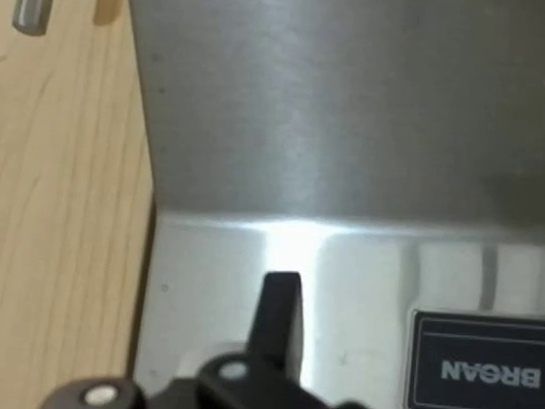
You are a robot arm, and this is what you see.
Operator: Is the dark BROAN control panel at (490,375) less than 14 cm from the camera?
Robot: no
Operator: Give me the direct distance from the spot at (368,345) to the dark BROAN control panel at (490,375). Roughly is fine.
Robot: About 4 cm apart.
Operator: What is the distance between the camera and the spot at (289,150)? Roughly is fine.
Robot: I'd say 22 cm.
Operator: I want to know how far the spot at (169,180) is from the camera. Roughly is fine.
Robot: About 25 cm from the camera.
Operator: From the camera, how far is the spot at (368,345)? Roughly is fine.
Robot: 24 cm from the camera.
